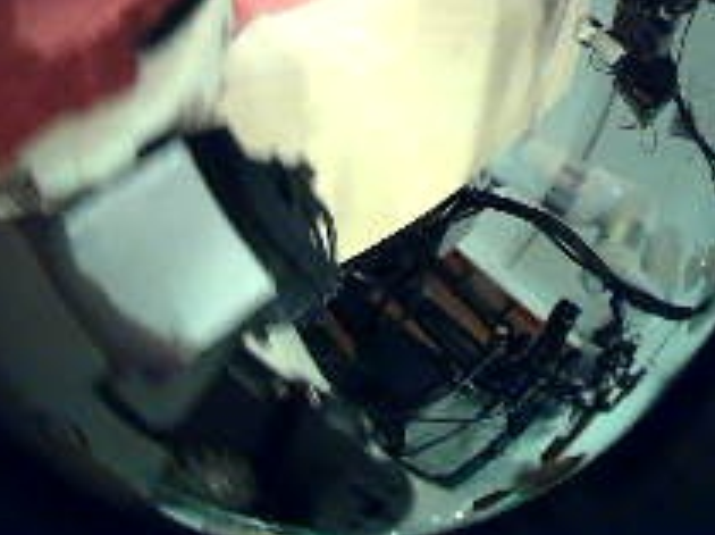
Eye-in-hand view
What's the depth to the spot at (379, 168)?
14.2 cm

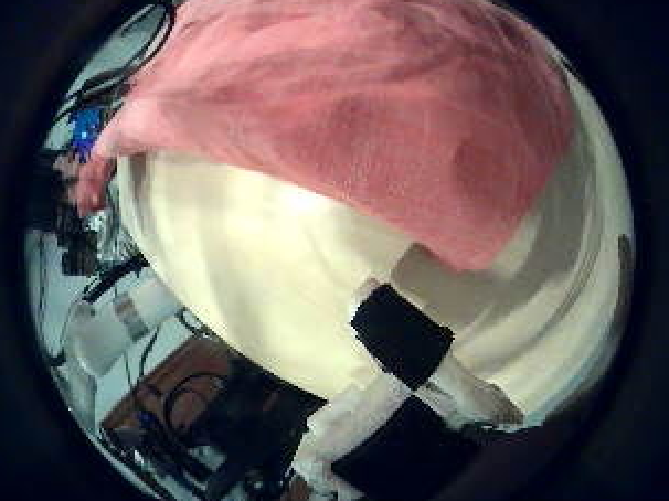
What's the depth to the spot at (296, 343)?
11.7 cm

